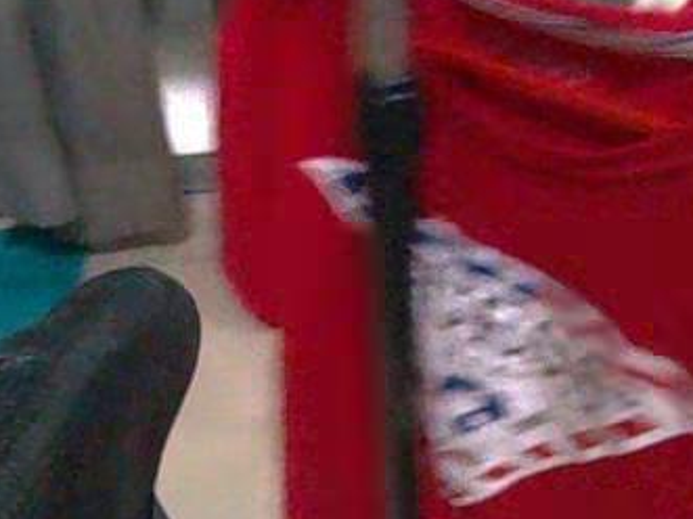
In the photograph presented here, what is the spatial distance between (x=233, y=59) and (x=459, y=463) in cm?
24.9

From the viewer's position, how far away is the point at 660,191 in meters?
0.307

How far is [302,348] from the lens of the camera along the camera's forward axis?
50.9cm

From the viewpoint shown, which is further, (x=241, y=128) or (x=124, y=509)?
(x=241, y=128)

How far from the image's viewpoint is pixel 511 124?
0.335 metres

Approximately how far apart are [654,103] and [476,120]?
7.3 centimetres

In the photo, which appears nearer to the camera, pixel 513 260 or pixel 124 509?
pixel 124 509

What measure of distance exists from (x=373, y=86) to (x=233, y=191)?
15.0 centimetres

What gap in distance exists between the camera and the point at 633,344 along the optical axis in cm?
35.9

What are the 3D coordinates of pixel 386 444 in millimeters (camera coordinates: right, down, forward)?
(23, 105, 480)

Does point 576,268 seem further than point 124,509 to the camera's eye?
Yes

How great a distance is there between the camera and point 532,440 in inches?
17.18

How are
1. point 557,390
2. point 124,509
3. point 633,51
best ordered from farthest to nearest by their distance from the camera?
point 557,390, point 633,51, point 124,509

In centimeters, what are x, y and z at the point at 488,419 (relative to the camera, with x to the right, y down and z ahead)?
(7.5, 8.4, 44.4)

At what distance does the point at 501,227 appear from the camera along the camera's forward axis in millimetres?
373

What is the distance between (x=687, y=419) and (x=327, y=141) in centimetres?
20.9

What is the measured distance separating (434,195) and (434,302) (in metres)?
0.062

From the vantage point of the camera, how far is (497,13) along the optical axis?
317mm

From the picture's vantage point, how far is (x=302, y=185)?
1.439 ft

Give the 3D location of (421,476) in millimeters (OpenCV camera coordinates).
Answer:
(44, 127, 495)

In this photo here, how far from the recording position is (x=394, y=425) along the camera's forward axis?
465 millimetres

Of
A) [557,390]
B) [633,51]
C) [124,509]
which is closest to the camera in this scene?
[124,509]

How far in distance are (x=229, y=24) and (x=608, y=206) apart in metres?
0.204
